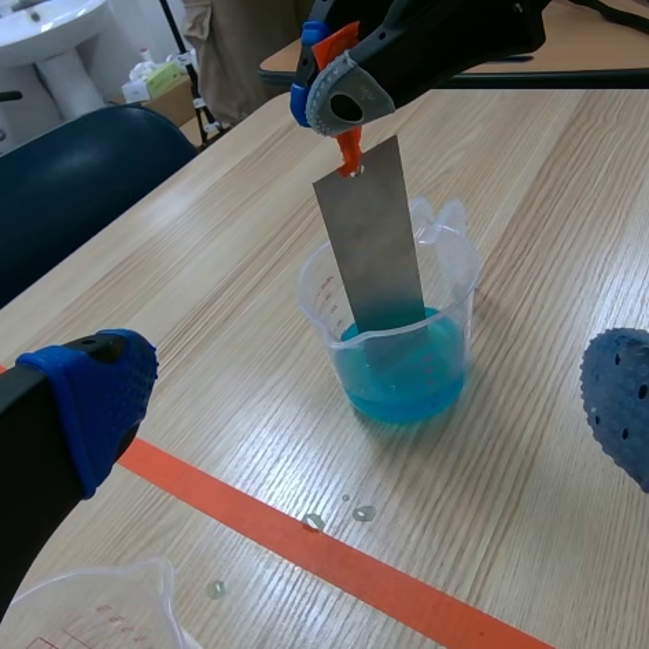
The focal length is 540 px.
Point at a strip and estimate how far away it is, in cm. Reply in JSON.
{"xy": [454, 624], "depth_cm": 22.9}
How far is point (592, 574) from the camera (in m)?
0.231
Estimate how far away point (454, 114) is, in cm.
57.5
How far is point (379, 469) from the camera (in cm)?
29.2
